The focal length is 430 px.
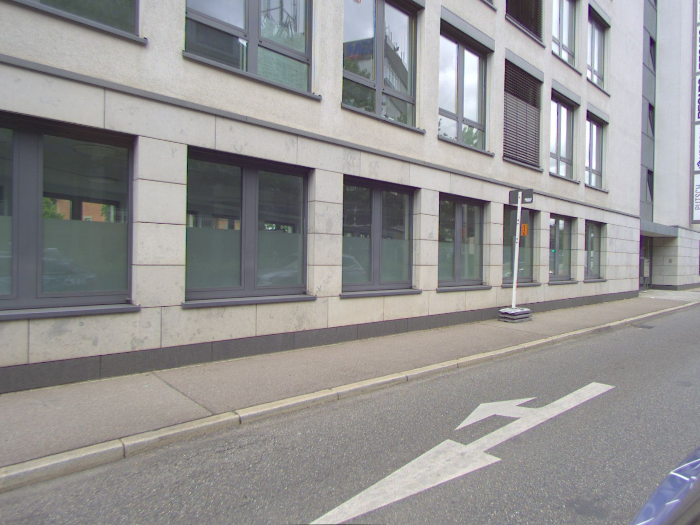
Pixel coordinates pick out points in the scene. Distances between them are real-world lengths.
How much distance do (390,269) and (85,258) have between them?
521cm

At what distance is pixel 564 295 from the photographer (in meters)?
13.3

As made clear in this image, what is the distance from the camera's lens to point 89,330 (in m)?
4.77

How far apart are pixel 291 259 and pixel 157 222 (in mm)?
2226

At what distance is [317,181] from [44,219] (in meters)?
3.75

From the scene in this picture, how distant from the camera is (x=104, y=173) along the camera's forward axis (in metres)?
5.05

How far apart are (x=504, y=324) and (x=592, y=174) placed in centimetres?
867

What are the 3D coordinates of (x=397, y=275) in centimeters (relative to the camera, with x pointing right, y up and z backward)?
(93, -24, -859)

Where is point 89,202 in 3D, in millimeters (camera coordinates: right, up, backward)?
(-3062, 677, -4990)

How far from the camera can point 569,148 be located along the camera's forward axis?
14.5 metres

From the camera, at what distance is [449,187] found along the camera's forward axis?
937 centimetres

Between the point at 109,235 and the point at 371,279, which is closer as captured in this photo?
the point at 109,235

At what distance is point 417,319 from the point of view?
8.66m

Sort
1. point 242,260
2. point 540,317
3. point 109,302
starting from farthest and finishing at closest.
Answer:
point 540,317 → point 242,260 → point 109,302

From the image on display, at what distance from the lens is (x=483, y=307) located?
1031 centimetres

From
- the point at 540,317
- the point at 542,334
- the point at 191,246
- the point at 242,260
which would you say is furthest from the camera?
the point at 540,317

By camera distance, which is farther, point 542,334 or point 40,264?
point 542,334

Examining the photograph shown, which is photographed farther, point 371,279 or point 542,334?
point 542,334

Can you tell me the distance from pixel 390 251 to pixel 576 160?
9305 millimetres

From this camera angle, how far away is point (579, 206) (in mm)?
14069

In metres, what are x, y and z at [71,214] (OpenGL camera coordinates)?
(-3.20, 0.53, -4.87)

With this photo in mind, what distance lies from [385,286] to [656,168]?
904 inches

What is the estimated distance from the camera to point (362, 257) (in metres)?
7.97
